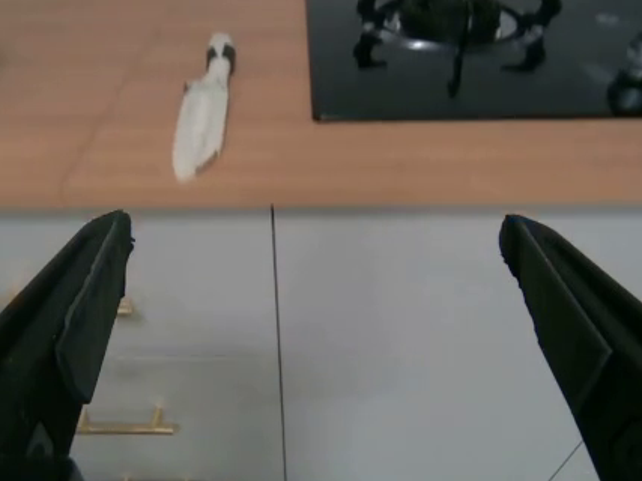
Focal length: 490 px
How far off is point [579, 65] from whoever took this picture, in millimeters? 469 mm
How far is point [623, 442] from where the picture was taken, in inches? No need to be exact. 3 in
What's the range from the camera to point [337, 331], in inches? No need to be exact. 20 in
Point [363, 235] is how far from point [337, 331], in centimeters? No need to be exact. 15 cm
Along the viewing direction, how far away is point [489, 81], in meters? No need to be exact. 0.45 m
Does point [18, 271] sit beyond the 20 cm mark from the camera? Yes
